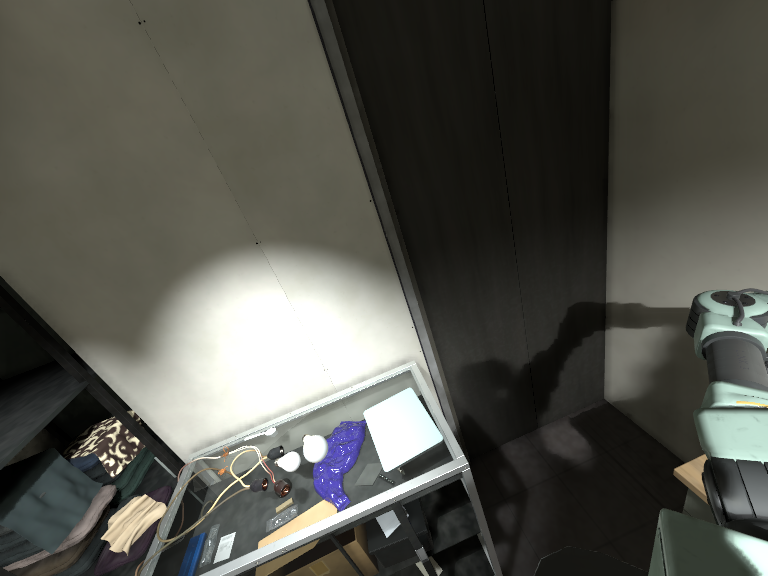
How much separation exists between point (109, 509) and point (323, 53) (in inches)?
69.52

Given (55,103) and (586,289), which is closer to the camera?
(55,103)

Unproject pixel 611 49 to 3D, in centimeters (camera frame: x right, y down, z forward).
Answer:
(80.8, -84.7, 105.0)

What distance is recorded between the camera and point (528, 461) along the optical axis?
5.387 ft

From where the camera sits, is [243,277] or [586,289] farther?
[586,289]

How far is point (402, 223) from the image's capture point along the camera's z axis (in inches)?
44.11

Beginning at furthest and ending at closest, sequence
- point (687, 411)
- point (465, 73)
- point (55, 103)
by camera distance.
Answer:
point (687, 411) > point (465, 73) > point (55, 103)

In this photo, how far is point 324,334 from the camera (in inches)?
46.35

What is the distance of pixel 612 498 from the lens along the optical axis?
1.392 meters

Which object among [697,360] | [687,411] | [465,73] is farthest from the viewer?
[687,411]

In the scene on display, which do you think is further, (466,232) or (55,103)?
(466,232)

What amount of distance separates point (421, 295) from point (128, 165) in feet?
3.443

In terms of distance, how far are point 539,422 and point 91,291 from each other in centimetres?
217.8

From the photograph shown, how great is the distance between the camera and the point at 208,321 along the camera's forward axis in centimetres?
105.6

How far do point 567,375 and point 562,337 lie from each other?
0.282 metres

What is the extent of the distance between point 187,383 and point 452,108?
1.391m

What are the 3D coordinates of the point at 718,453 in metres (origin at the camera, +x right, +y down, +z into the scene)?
(0.389, 0.193, 0.344)

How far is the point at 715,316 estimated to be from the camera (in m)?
0.512

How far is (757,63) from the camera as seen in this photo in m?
0.747

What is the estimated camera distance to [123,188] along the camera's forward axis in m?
0.856

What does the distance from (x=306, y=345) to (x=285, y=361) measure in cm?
10.8

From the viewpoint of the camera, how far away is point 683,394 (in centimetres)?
129.3

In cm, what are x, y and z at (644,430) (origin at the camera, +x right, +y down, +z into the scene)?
(140.7, 77.0, 159.6)
